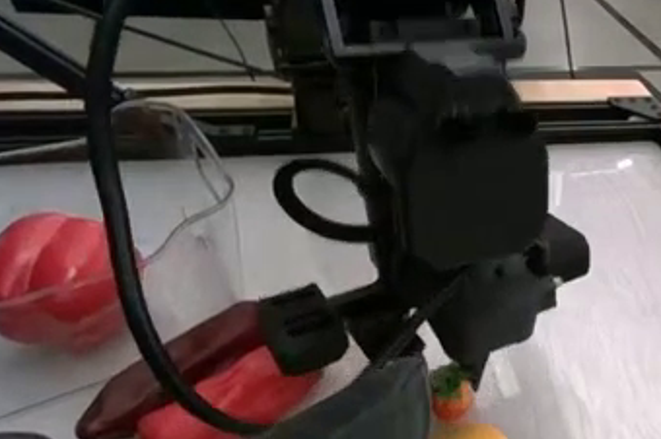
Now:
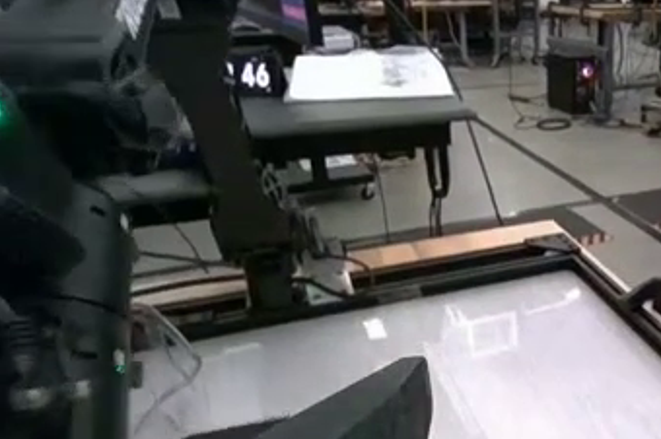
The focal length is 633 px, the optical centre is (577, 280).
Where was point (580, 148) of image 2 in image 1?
[658, 6]
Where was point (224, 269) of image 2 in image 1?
[272, 79]
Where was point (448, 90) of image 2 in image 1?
out of view
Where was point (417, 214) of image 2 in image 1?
hidden
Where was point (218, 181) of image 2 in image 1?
out of view
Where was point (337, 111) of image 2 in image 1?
out of view
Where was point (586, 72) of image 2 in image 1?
out of view
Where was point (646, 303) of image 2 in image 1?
out of view
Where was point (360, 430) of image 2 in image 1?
on the gripper
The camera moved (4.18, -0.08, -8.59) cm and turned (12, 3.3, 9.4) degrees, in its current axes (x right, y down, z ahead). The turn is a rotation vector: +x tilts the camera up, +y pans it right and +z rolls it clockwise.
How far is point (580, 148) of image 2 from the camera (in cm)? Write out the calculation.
Match in image 1: (658, 6)
Lens distortion: small
Corrected for the turn = (658, 6) rotated by (-12, -3.3, -9.4) degrees = (585, 147)
Parallax in x = 585 - 580 = 5 px, too small to triangulate
Depth by eye ≈ 456.6 cm
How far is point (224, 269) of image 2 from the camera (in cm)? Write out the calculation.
Match in image 1: (272, 79)
Lens distortion: small
Corrected for the turn = (272, 79) rotated by (-12, -3.3, -9.4) degrees = (219, 268)
Parallax in x = 219 - 224 = -5 px, too small to triangulate
Depth by eye ≈ 84.7 cm
